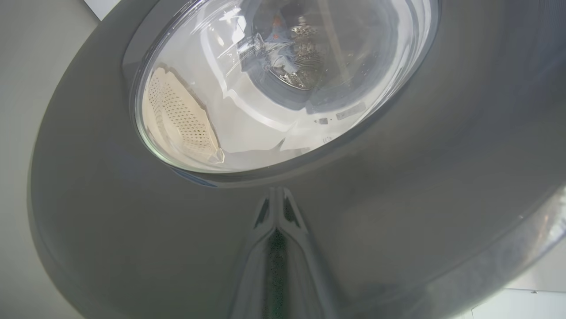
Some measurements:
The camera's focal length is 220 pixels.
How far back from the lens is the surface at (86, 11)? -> Somewhere near 43.7 cm.
